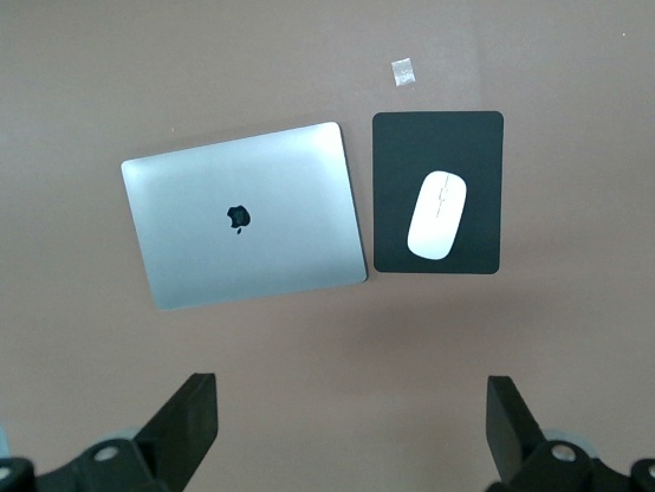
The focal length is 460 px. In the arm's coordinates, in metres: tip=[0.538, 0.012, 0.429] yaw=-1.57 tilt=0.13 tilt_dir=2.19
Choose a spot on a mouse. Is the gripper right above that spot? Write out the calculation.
Mouse: pixel (440, 205)
Spot straight below the gripper: (411, 205)
Offset right in the picture ≈ 0.037 m
Offset up in the picture ≈ 0.001 m
Picture right, in the arm's axes = (cos(yaw), sin(yaw)) = (cos(-1.57), sin(-1.57)) = (0.001, -1.000)
Picture up, in the arm's axes = (-sin(yaw), cos(yaw)) = (1.000, 0.001)
Move = offset right × picture right + offset up × picture up = 0.037 × (0.001, -1.000) + 0.001 × (1.000, 0.001) = (0.001, -0.037) m
New position = tip + move = (0.538, 0.012) + (0.001, -0.037) = (0.539, -0.025) m
Distance to move = √(0.001² + (-0.037)²) = 0.037 m
Lined up (within 0.02 m)? 0.037 ≥ 0.02, so no
